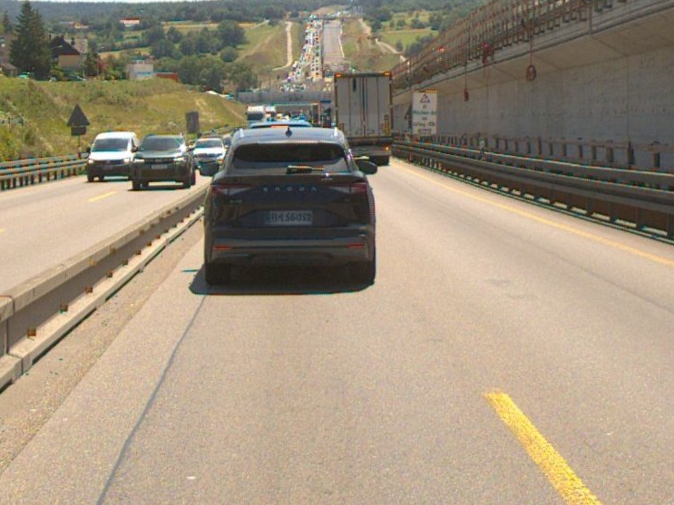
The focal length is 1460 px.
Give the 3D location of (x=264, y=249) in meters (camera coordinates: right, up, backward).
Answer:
(-0.71, 0.02, -14.39)

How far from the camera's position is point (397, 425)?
7.97 m

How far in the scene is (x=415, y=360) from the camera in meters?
10.2

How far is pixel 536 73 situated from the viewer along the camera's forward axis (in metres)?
48.9

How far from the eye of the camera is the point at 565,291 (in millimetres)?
14631

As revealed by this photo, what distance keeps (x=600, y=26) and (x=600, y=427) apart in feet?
102

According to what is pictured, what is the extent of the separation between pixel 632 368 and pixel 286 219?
5262 millimetres

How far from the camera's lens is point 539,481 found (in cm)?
674

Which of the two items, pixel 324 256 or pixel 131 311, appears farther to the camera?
pixel 324 256

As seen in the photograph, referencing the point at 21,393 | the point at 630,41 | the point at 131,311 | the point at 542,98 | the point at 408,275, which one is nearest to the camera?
the point at 21,393

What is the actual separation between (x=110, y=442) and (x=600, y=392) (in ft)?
10.2

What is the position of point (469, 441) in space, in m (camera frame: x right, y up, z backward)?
(0.67, -0.91, -7.54)

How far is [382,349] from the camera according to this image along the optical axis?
35.8 feet

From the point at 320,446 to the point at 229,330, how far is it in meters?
4.43

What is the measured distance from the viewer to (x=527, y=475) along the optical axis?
6.82m

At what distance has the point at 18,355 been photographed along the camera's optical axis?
970cm

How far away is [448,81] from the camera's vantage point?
3107 inches

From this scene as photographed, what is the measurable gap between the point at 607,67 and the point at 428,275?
27001 mm

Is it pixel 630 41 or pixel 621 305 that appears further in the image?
pixel 630 41

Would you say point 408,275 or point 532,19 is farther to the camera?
point 532,19

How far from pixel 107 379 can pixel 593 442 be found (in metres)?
3.37

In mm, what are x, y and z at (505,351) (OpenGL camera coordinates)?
(1209, -676, -10623)

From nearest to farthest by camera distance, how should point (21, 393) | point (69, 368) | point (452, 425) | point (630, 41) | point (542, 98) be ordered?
point (452, 425) → point (21, 393) → point (69, 368) → point (630, 41) → point (542, 98)
